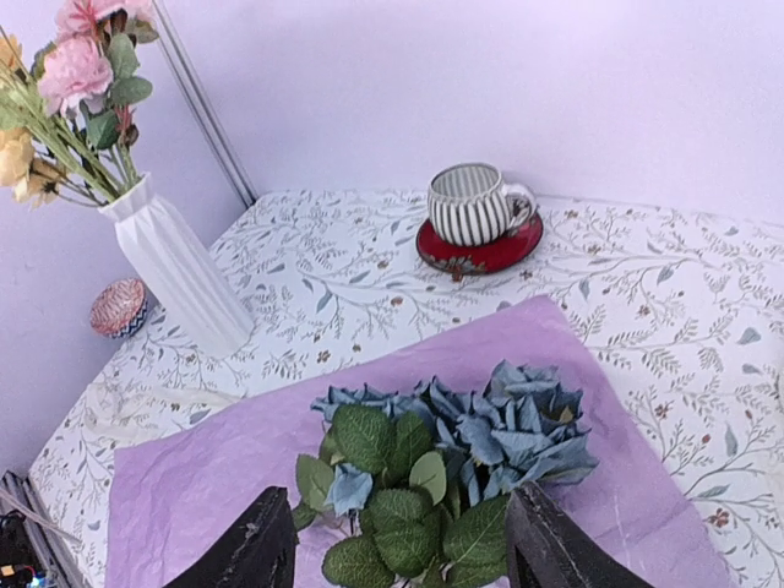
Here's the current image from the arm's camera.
Q1. In a straight line, how far is the grey striped mug from the fingertips?
A1. 389 mm.

Q2. How far does the white vase sit to either side of the jaws?
A2. 243 mm to the left.

Q3. How far does the white vase lie from the point of view of this shot?
A3. 386 mm.

